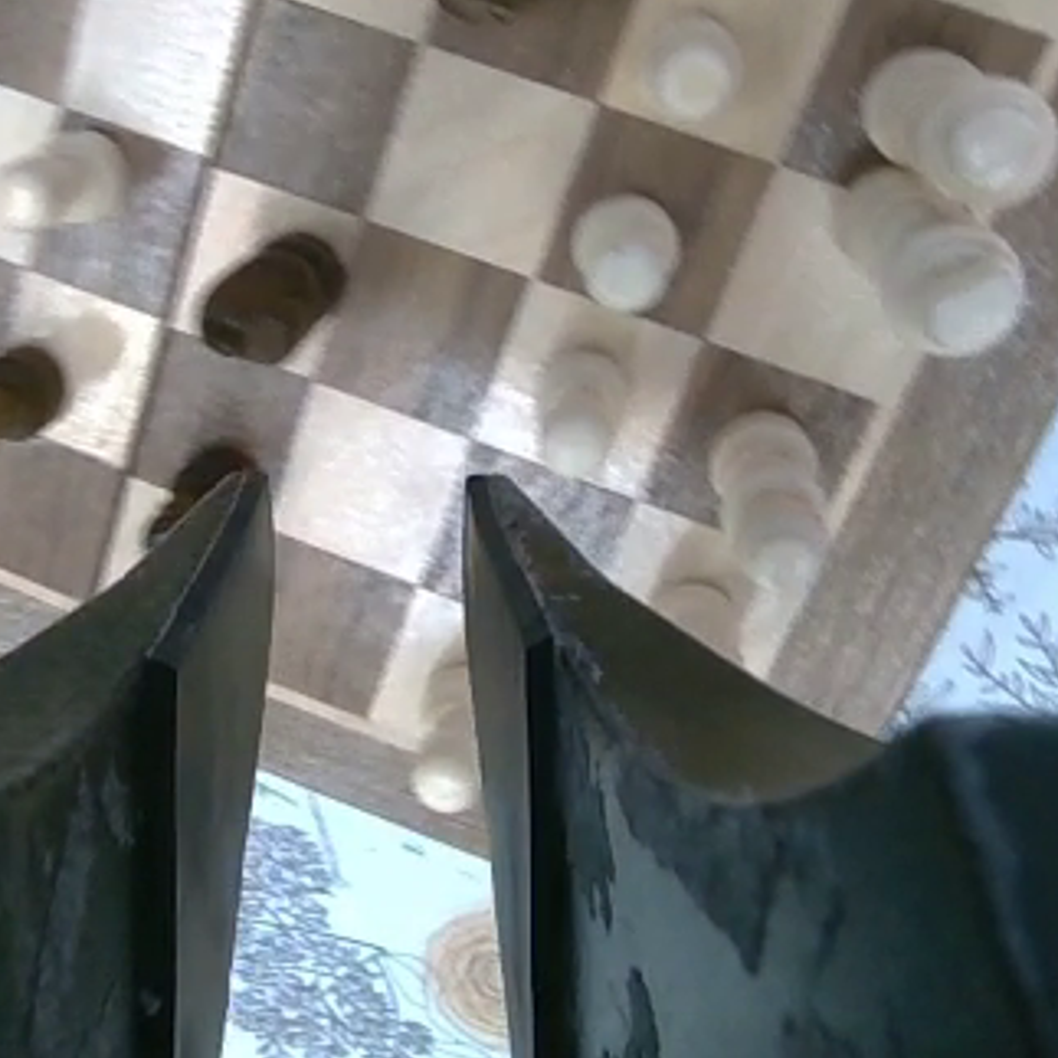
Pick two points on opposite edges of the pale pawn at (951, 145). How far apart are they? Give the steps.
Physical size ≈ 1.4 cm
Edges: (931, 186), (985, 77)
Size in the image = √((985 − 931)² + (186 − 77)²) = 122 px
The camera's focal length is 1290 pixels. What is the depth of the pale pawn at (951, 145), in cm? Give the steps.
Distance from the camera = focal length × physical size / size in the image = 1290 × 1.4 / 122 = 14.8 cm
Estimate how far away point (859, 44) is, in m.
0.194
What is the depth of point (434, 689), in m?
0.239
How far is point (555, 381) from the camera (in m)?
0.218
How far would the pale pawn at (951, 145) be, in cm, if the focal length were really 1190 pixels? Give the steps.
Distance from the camera = focal length × physical size / size in the image = 1190 × 1.4 / 122 = 13.7 cm
